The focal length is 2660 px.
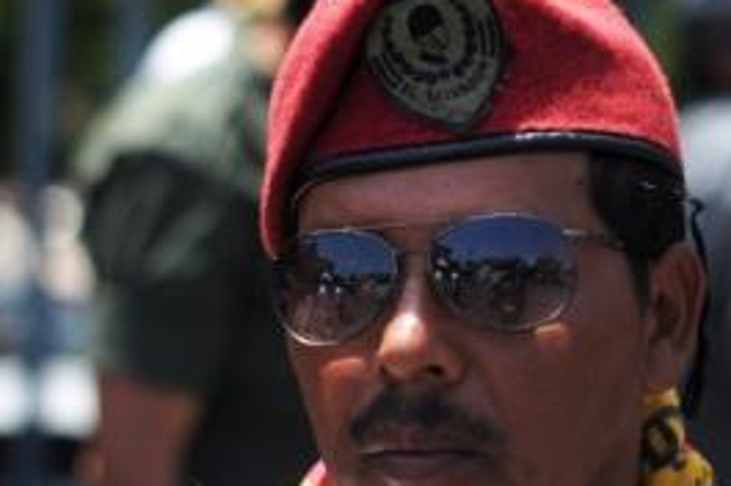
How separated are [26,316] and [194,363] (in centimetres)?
148

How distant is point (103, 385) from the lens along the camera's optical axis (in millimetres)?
3680

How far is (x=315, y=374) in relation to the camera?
205cm

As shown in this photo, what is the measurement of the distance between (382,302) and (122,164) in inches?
64.7

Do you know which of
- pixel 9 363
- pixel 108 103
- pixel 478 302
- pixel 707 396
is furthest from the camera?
pixel 9 363

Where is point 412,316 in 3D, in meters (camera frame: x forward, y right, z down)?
(1.98, 0.03, 0.05)

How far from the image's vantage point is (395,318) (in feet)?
6.52

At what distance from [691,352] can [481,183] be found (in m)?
0.29

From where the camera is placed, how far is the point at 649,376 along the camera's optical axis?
6.93ft

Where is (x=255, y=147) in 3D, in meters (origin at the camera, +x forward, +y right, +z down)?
(3.56, -0.15, -0.13)

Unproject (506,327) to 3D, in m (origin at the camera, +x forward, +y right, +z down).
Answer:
(1.98, 0.10, 0.06)

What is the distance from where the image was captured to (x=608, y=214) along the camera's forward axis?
2.01m

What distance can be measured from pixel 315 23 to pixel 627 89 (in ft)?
0.80

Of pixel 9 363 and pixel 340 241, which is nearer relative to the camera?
pixel 340 241

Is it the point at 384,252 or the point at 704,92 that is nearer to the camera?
the point at 384,252

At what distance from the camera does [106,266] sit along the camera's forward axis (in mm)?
3609

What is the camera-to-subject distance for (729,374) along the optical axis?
4.16 meters

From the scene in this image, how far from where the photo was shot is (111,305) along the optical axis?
3.64 m

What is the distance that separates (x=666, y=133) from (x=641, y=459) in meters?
0.27

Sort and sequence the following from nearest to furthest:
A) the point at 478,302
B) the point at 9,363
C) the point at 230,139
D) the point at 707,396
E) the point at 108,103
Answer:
the point at 478,302 < the point at 230,139 < the point at 707,396 < the point at 108,103 < the point at 9,363

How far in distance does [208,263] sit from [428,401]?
159 cm

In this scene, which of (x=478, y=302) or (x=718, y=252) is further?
(x=718, y=252)

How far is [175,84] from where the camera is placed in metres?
3.65
